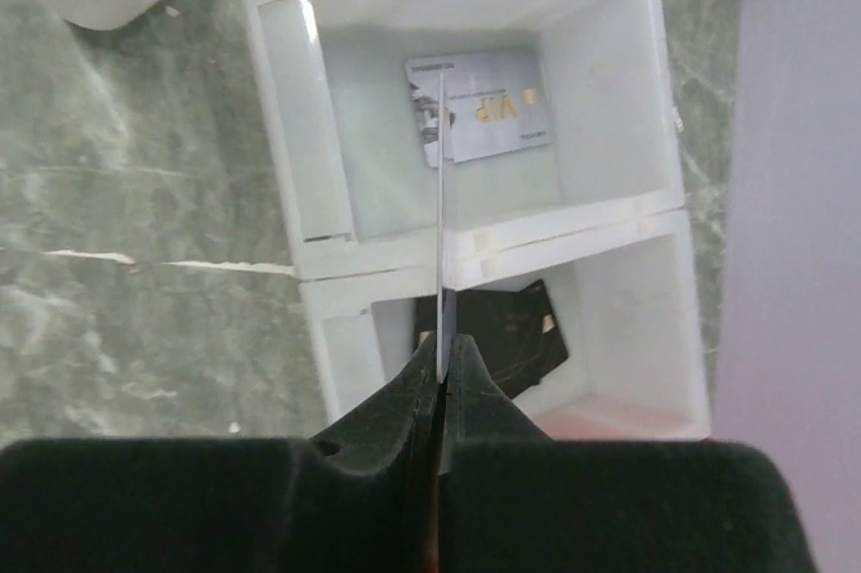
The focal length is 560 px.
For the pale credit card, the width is 5.4 cm.
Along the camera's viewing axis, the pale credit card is 30.8 cm out.
